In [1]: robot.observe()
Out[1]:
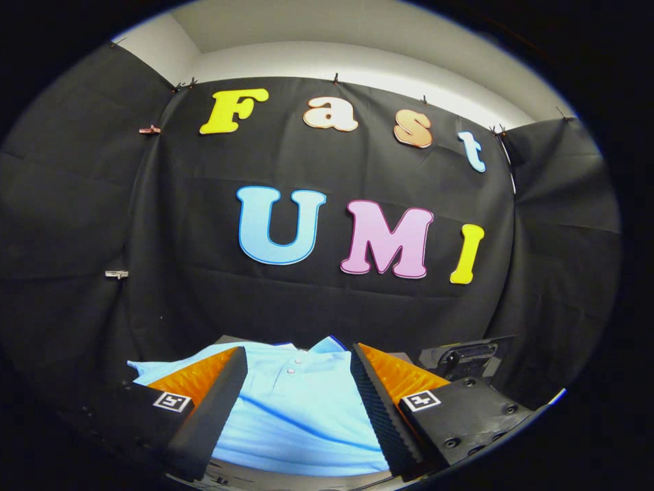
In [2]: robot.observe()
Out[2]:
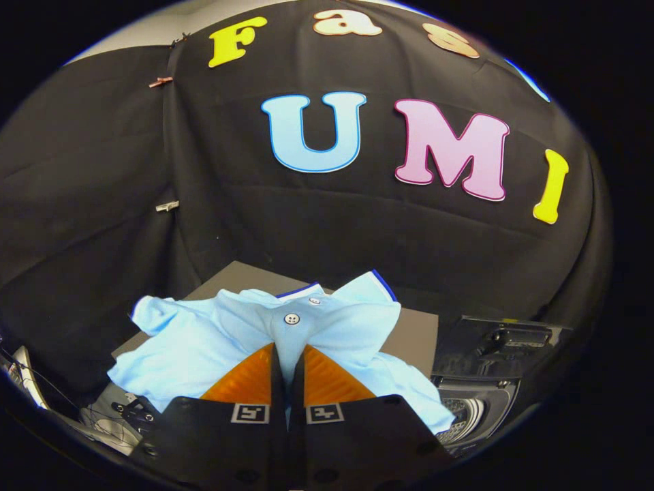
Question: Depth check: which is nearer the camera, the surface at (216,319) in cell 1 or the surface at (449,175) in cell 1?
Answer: surface at (216,319) in cell 1

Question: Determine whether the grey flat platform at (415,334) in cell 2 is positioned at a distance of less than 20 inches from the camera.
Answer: Yes.

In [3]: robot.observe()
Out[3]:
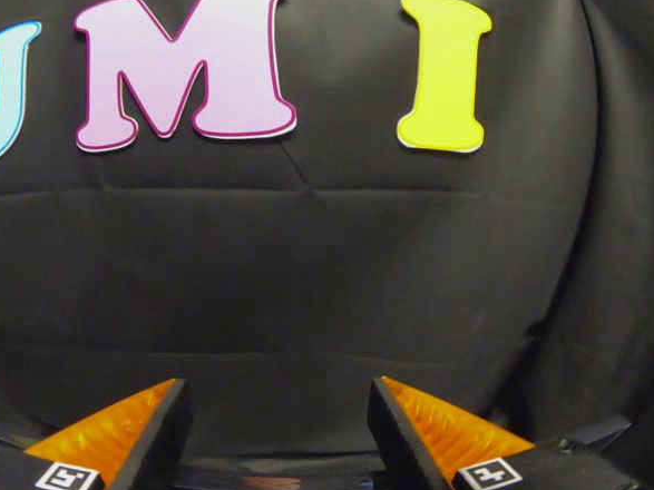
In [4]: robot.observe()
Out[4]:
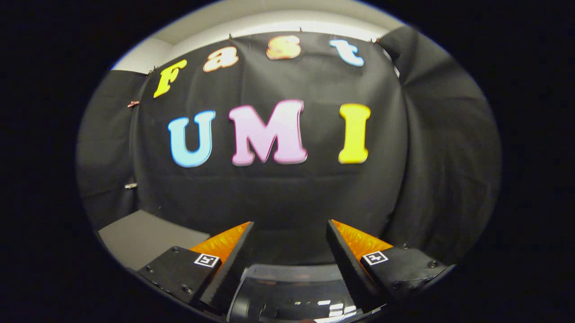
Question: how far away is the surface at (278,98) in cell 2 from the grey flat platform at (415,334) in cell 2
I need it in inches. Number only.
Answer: 33.2

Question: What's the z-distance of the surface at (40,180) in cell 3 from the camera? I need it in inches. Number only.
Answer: 20.1

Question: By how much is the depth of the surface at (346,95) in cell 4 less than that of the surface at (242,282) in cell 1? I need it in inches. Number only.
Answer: 7.9

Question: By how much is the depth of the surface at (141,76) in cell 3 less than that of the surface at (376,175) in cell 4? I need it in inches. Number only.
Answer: 8.3

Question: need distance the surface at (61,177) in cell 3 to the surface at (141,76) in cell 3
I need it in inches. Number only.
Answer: 9.9

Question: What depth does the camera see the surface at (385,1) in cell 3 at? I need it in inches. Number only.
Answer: 19.0

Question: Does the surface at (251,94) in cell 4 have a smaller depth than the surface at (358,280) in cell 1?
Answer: Yes.

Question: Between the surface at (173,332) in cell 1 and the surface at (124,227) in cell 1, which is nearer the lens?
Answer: surface at (124,227) in cell 1

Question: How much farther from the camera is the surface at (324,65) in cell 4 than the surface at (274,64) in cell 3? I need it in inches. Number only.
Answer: 3.3

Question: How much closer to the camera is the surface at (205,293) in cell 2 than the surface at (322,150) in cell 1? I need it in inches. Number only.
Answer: 20.7

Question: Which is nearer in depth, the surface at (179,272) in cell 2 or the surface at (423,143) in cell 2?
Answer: surface at (423,143) in cell 2

